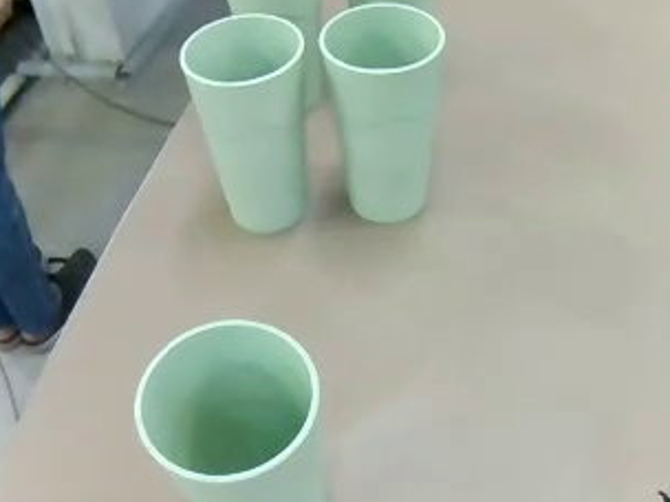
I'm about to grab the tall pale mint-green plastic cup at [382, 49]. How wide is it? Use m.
0.072
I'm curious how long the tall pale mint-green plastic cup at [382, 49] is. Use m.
0.174
